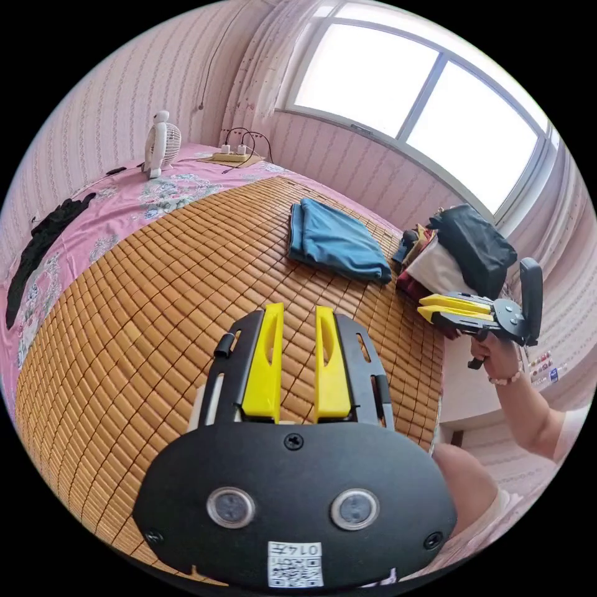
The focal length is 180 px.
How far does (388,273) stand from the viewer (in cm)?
50.5

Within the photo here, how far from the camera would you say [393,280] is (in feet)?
1.751

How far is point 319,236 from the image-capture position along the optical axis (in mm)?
500
